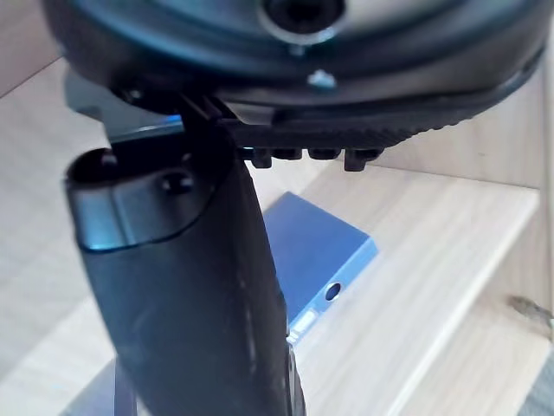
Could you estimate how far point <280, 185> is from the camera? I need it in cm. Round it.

48 cm

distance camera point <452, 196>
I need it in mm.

301 mm

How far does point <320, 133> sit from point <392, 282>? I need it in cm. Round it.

25 cm

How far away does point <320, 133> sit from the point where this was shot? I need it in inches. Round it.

3 in

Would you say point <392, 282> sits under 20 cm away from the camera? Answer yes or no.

no

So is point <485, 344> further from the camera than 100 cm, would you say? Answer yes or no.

no

